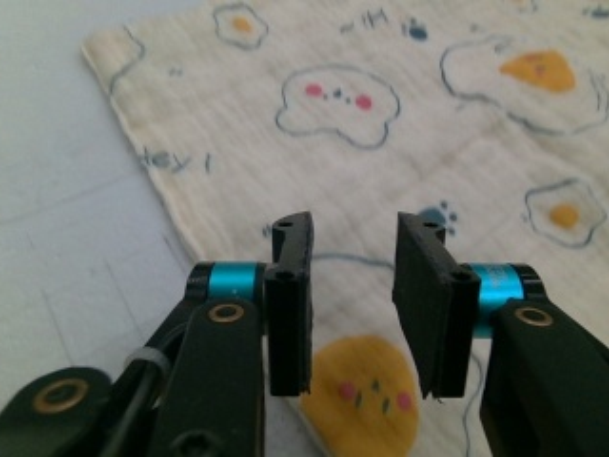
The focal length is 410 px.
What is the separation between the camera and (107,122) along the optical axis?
16.7 centimetres

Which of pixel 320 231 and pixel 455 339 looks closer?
pixel 455 339

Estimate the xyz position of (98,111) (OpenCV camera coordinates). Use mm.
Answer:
(-84, -48, 170)

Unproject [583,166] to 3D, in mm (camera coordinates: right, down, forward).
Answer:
(121, -27, 176)

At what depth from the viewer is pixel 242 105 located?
0.177 meters

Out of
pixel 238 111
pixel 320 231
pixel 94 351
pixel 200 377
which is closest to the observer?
pixel 200 377

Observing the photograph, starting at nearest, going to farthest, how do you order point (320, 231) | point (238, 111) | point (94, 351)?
point (94, 351) → point (320, 231) → point (238, 111)

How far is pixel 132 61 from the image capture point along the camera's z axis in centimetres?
18.7

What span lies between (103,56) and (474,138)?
0.557 feet

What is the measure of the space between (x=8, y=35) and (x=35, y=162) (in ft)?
0.267

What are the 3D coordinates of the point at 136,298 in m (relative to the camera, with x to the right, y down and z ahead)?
(-0.053, 0.022, 0.130)

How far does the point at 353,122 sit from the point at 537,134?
0.085 metres

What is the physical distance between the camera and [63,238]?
13.9 cm

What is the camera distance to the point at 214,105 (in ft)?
0.578

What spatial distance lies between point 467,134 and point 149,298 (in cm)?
14.4

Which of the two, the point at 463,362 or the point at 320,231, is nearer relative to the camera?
the point at 463,362

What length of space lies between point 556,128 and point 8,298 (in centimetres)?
22.5

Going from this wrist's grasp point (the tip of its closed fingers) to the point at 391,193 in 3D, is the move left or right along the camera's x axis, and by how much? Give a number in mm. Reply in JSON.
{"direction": "right", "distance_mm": 21}

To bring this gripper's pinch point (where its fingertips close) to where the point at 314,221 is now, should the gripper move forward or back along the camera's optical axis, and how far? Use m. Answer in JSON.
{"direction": "forward", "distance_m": 0.037}

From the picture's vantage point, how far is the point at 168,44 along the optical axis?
195 millimetres

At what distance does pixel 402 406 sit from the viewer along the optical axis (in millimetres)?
120

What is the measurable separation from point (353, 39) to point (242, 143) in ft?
0.293

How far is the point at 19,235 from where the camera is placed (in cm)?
13.9

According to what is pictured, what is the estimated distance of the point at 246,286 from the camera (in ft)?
0.260

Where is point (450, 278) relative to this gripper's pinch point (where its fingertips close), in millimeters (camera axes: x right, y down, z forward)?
(13, 1, -41)

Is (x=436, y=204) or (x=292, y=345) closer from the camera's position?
(x=292, y=345)

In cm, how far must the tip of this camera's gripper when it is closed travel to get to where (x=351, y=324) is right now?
2.9
